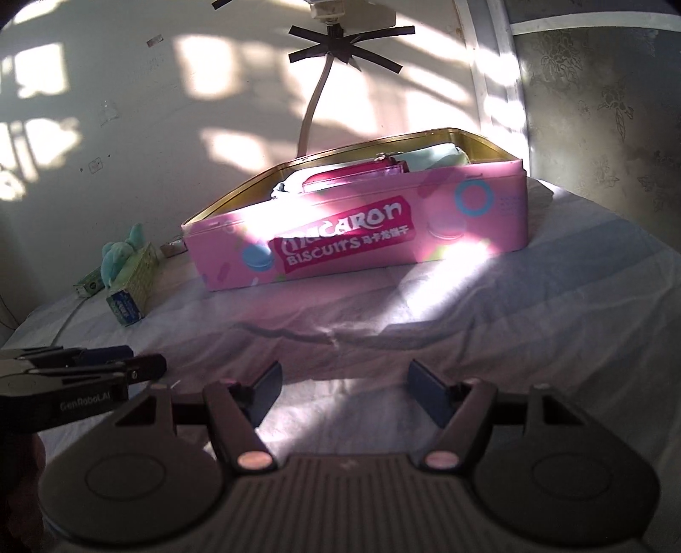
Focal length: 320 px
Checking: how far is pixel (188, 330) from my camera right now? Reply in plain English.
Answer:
The distance between the lens and pixel (188, 330) is 24.2 cm.
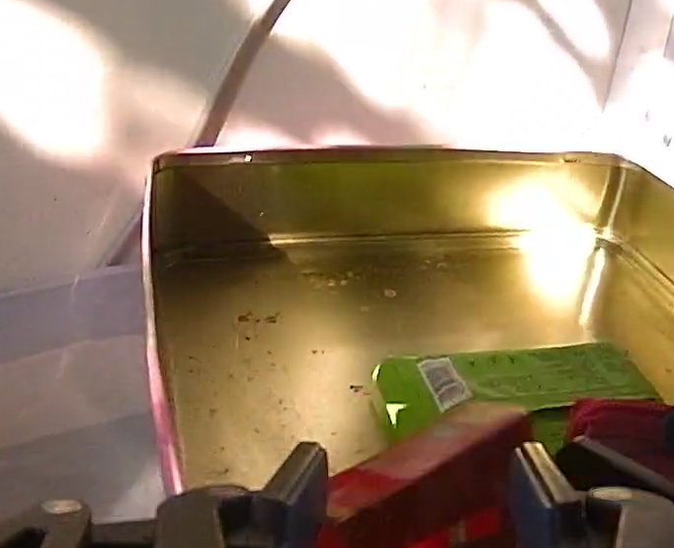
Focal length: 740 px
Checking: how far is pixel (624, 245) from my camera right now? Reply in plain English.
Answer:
The distance between the lens and pixel (624, 245) is 46.3 cm.
